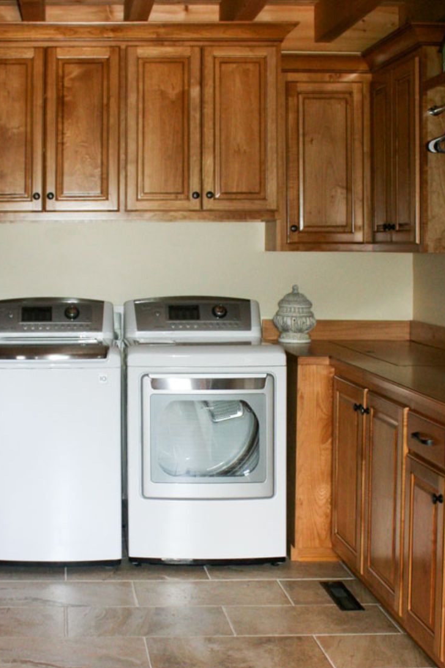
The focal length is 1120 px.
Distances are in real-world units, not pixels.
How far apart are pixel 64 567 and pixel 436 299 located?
210 centimetres

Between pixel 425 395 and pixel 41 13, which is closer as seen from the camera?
pixel 425 395

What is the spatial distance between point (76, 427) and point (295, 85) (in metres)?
1.88

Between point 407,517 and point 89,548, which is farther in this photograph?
point 89,548

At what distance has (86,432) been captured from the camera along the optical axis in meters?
4.64

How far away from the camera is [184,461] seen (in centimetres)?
472

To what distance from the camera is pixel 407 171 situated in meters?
4.66

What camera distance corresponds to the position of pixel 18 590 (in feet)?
14.4

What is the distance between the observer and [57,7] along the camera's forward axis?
5200 millimetres

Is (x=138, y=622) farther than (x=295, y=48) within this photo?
No

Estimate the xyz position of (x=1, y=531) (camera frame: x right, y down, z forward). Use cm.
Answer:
(-93, 83, 466)

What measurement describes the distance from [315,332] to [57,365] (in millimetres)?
1469

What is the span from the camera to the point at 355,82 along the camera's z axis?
5.22m

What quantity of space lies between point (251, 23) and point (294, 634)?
2674 mm

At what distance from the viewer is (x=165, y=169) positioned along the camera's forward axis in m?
5.07

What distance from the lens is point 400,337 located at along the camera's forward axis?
5.60m

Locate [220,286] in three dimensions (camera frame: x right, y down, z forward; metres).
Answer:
(-0.01, -0.23, 5.48)

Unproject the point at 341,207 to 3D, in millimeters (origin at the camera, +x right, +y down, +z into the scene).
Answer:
(551, -586, 5217)

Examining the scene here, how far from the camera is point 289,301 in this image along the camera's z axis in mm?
5210

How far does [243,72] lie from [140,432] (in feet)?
5.53

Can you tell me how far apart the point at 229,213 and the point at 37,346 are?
1.07m
